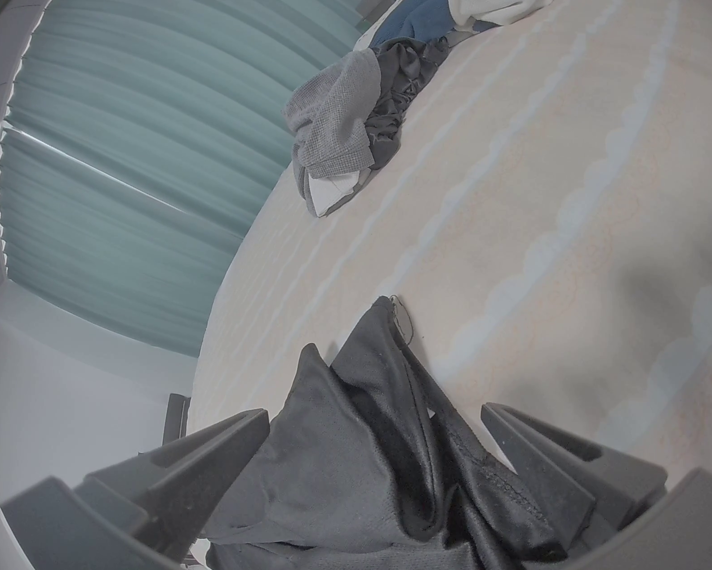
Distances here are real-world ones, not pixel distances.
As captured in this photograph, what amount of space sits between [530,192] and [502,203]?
0.060 feet

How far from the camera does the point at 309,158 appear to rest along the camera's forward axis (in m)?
0.257

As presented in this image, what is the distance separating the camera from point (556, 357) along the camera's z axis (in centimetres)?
7.5

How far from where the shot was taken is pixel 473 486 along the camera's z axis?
75 mm

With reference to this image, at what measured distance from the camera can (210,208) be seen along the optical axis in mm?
1422

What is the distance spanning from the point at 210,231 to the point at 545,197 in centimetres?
185.9

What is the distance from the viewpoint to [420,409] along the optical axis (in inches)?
4.23

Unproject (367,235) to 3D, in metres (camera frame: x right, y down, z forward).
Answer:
(0.011, -0.049, 0.228)

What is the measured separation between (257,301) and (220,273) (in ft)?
5.036

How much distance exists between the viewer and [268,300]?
1.386 ft

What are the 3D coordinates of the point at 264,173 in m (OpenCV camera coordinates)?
(-0.595, -0.716, 1.372)

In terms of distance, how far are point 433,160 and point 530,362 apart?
181mm

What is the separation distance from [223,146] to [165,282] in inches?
47.80

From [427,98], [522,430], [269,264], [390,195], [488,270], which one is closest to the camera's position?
[522,430]

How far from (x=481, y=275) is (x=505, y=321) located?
31mm

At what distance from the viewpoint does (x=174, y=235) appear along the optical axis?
4.776 ft

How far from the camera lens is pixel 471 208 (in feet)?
0.460

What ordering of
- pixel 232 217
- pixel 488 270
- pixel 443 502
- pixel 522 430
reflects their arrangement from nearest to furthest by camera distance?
1. pixel 522 430
2. pixel 443 502
3. pixel 488 270
4. pixel 232 217

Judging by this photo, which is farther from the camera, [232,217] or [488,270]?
[232,217]

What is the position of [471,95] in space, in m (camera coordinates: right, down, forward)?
(0.115, -0.196, 0.183)

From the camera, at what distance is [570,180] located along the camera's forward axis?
9.1cm

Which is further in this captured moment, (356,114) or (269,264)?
(269,264)

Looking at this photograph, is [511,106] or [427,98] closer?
[511,106]
